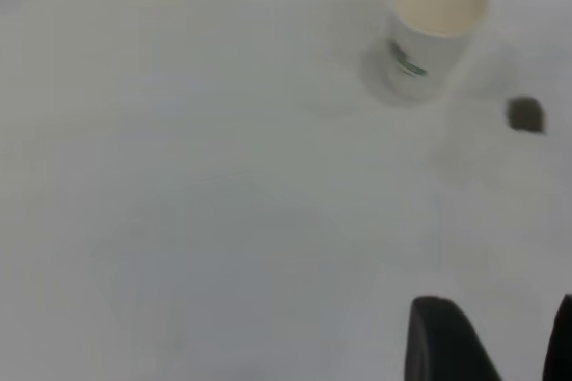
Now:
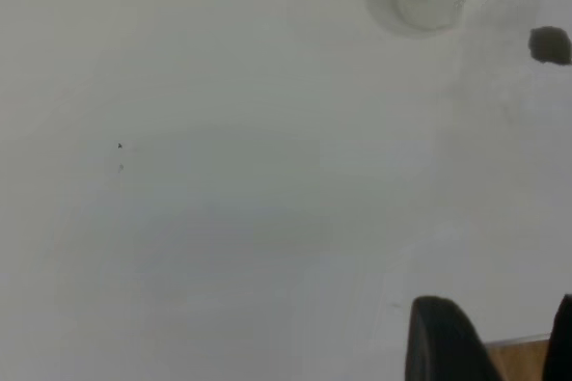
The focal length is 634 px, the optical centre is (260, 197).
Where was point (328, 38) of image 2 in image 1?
[326, 108]
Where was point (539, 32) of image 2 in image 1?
[514, 102]
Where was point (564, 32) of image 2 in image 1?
[537, 101]
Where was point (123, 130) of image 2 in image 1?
[143, 196]
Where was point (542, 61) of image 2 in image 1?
[516, 129]
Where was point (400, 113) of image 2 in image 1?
[390, 178]
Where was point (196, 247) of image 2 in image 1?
[211, 305]
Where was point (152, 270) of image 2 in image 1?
[172, 327]
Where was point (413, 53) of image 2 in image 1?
[402, 121]
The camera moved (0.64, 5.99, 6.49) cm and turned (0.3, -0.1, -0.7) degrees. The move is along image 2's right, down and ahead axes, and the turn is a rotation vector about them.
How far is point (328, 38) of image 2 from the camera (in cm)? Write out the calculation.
In image 1: (326, 108)
Lens distortion: small
Without the rotation = (326, 108) rotated by (-0.3, 0.1, 0.7) degrees = (328, 112)
Parallax in y = 112 - 38 = 74 px
Pixels from centre = 112 - 197 = -85 px
Depth = (focal length * move down - pixels from centre * move ahead) / parallax = (634 * 5.99 - (-85) * 6.49) / 74 = (3797.66 - (-551.65)) / 74 = 4349.31 / 74 = 58.8 cm
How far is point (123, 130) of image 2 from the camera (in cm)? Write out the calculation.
In image 1: (143, 196)
Lens distortion: small
Without the rotation = (143, 196) rotated by (-0.3, 0.1, 0.7) degrees = (144, 198)
Parallax in y = 198 - 130 = 68 px
Pixels from centre = 198 - 197 = 1 px
Depth = (focal length * move down - pixels from centre * move ahead) / parallax = (634 * 5.99 - 1 * 6.49) / 68 = (3797.66 - 6.49) / 68 = 3791.17 / 68 = 55.8 cm
